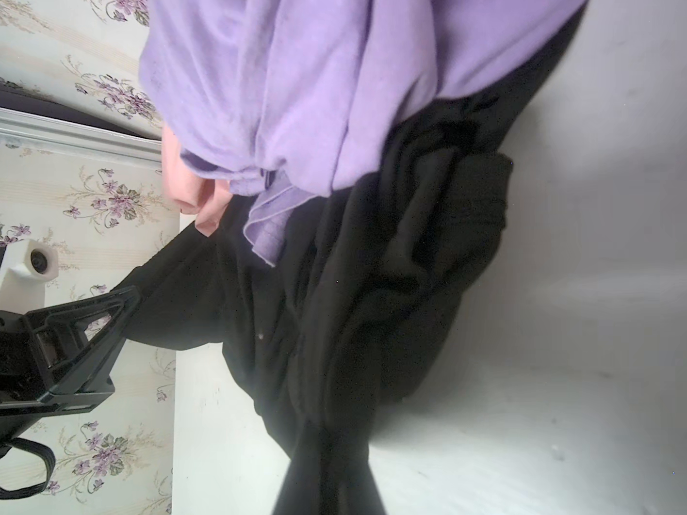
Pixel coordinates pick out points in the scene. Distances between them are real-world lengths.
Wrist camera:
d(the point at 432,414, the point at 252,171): 146 mm
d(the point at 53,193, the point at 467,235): 751 mm
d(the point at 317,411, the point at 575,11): 132 mm
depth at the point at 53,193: 572 mm
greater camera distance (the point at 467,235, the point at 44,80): The point at 44,80
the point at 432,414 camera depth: 137 mm
